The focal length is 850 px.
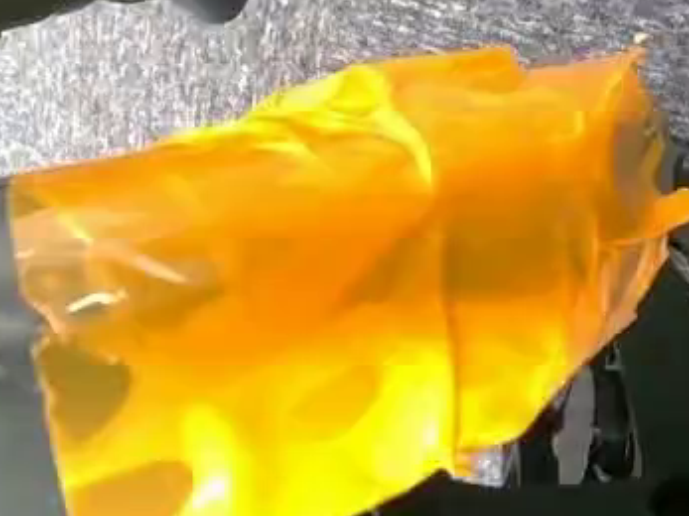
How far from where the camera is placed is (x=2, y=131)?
3.512 feet

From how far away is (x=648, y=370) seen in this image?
34.0 cm

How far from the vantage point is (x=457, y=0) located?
652 mm

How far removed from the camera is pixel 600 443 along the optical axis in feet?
1.08

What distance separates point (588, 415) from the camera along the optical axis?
0.35m

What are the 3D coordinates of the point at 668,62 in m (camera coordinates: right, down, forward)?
(0.222, -0.134, 0.570)

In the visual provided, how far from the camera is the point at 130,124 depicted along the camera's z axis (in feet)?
3.04

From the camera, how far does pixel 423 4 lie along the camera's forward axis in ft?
2.20

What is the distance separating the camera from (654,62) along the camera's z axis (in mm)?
576

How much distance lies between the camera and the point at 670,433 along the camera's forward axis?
308 millimetres
